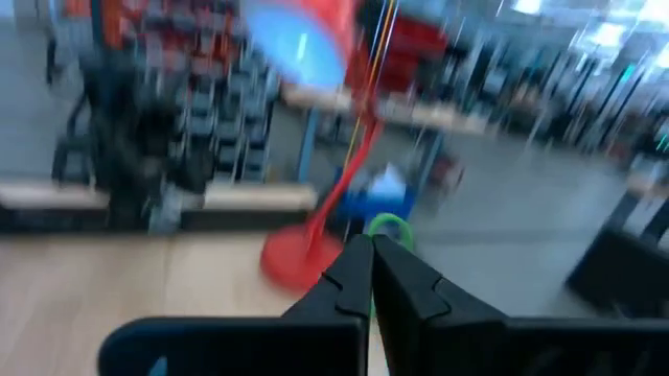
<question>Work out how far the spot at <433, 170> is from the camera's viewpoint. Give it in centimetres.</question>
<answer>325.8 cm</answer>
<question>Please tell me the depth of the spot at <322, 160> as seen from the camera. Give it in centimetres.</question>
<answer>326.2 cm</answer>
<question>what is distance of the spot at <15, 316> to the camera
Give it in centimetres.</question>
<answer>39.6 cm</answer>
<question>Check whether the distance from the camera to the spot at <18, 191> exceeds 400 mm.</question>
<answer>yes</answer>
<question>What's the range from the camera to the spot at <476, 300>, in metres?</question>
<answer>0.064 m</answer>
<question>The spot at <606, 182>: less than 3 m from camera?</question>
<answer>no</answer>
